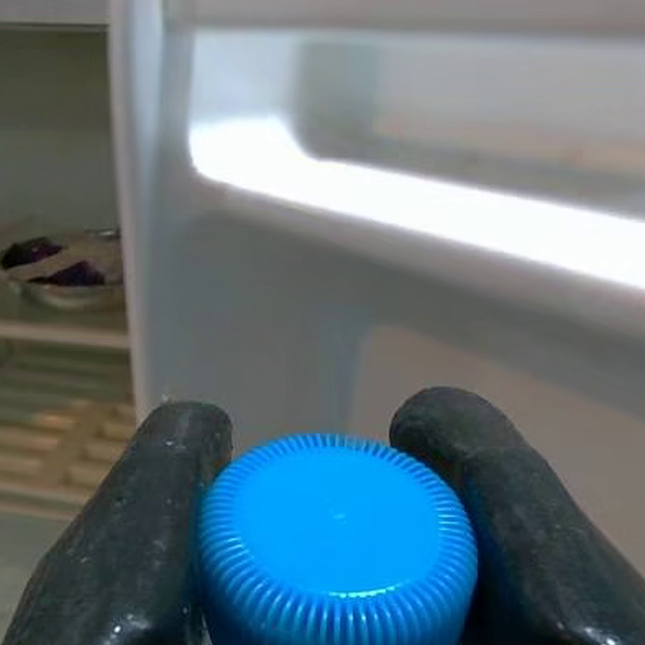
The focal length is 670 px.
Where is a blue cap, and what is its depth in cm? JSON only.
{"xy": [338, 545], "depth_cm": 6.7}
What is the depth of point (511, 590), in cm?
6.2
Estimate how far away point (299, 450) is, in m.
0.08
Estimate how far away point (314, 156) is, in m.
0.19
